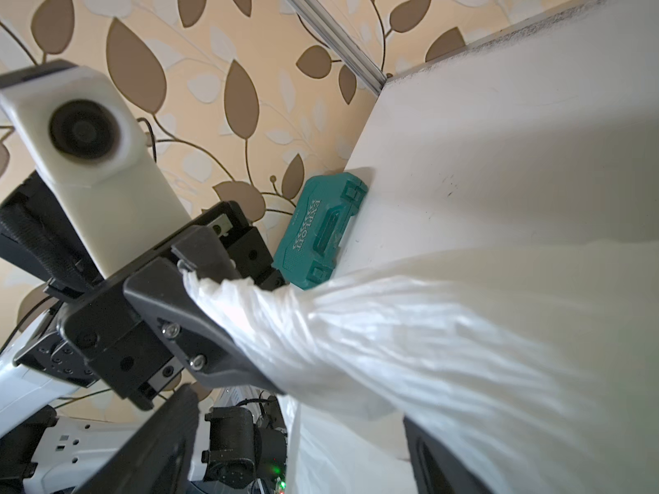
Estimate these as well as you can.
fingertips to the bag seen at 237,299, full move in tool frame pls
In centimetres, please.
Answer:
left by 1.8, then up by 3.7, then forward by 0.4
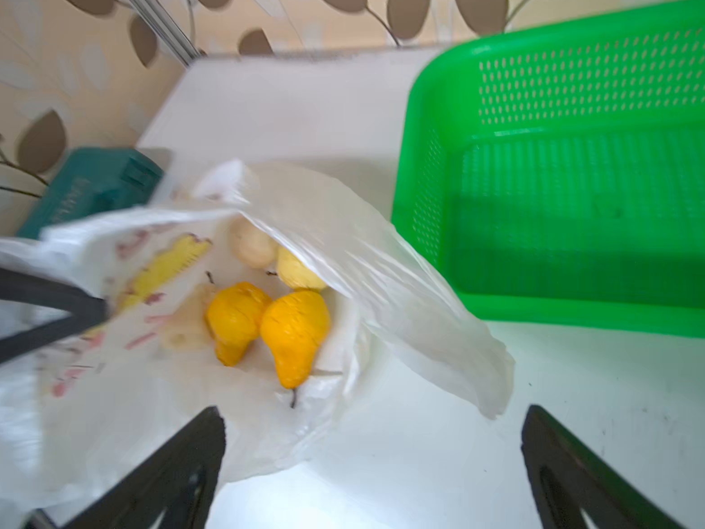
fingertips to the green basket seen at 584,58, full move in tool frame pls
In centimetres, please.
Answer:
right by 20.9, then up by 11.5, then forward by 28.4
